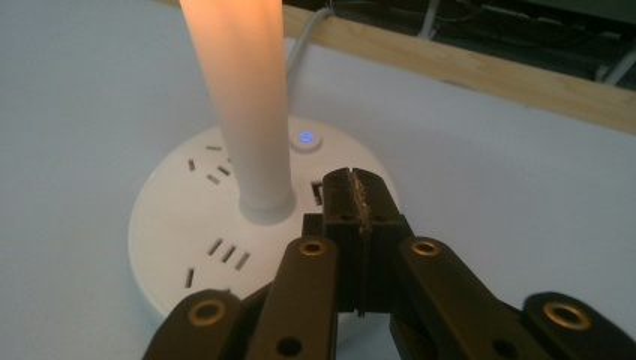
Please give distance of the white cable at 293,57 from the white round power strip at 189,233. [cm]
Around 18.3 cm.
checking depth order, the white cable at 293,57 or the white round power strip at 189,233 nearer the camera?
The white round power strip.
